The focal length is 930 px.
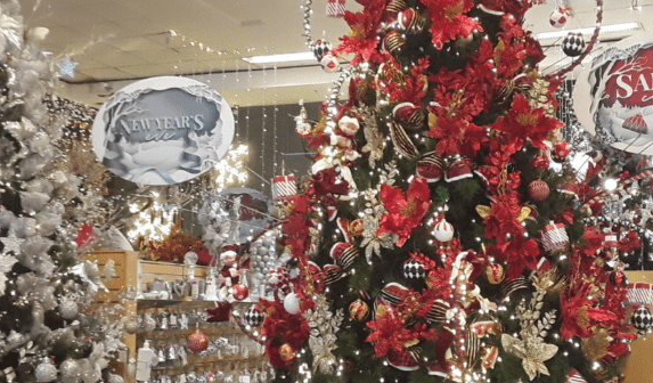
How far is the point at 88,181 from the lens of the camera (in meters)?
6.50

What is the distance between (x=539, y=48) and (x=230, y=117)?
2.44 meters

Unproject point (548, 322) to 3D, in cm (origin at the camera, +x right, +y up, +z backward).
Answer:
(75, -44, -308)

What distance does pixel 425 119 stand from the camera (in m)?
3.24

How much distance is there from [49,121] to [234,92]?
23.3 ft

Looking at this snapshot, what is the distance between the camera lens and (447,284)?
3020 millimetres

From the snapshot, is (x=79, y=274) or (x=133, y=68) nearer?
(x=79, y=274)

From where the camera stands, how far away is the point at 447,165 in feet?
10.4

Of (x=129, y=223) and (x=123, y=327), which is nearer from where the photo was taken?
(x=123, y=327)

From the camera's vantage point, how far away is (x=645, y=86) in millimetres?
4009

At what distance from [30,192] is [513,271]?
245 cm

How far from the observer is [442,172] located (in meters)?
3.19

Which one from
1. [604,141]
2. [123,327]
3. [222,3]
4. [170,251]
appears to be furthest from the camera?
[222,3]

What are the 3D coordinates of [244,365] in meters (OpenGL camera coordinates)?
(-0.56, -1.21, -6.55)

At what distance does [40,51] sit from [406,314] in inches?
105

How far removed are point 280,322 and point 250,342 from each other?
3.16 metres

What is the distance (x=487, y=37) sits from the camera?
330 centimetres

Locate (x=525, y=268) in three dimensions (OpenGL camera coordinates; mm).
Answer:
(685, -265, -3150)

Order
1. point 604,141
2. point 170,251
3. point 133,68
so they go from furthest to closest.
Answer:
point 133,68
point 170,251
point 604,141

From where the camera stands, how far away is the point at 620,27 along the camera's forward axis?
948 centimetres

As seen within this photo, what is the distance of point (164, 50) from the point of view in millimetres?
10428

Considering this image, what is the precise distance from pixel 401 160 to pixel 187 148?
2.28 meters

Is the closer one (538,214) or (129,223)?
(538,214)
